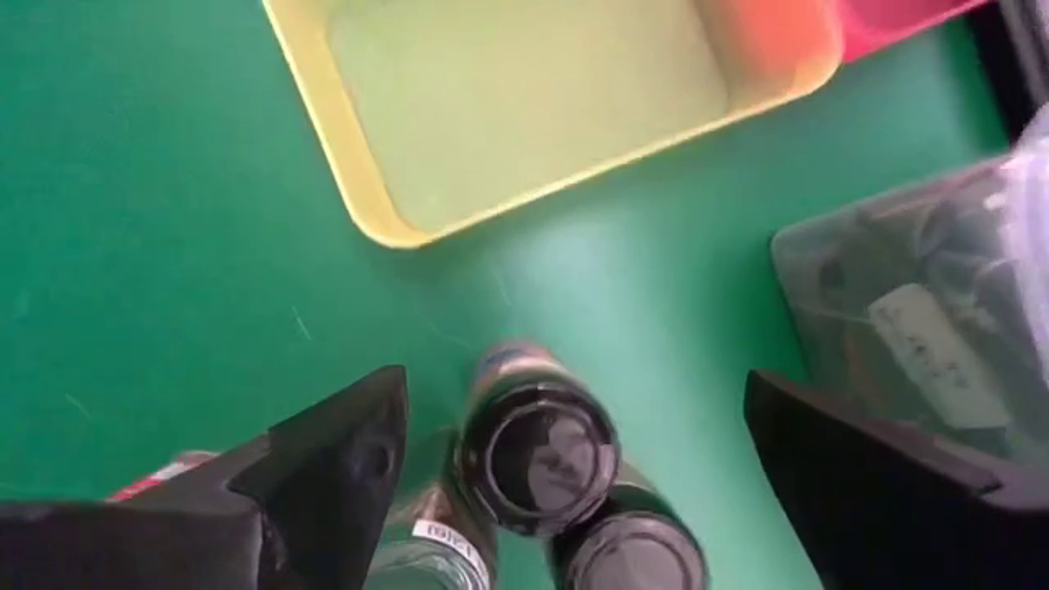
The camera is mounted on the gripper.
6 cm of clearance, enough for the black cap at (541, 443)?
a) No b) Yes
b) Yes
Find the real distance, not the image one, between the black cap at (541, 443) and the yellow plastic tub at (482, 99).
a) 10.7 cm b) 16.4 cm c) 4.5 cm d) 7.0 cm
b) 16.4 cm
